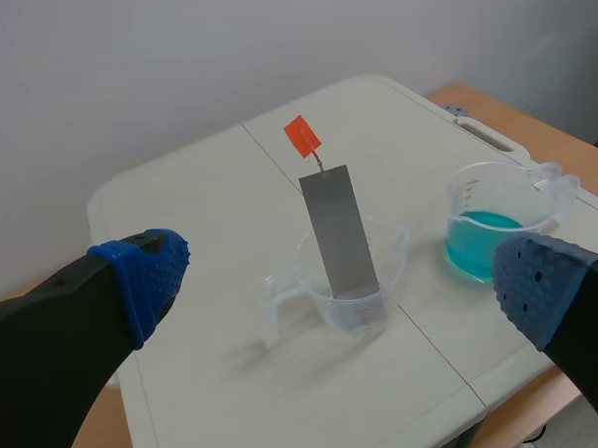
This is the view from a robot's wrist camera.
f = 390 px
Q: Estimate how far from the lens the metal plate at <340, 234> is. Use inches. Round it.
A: Approximately 14 in.
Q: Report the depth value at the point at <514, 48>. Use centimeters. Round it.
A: Roughly 105 cm from the viewpoint.
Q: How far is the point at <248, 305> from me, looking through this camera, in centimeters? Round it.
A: It's about 41 cm away.
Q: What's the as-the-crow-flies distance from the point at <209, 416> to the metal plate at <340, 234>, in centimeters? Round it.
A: Somewhere around 20 cm.
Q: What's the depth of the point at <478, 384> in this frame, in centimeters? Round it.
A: I'd estimate 32 cm.
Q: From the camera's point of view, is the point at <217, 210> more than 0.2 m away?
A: Yes
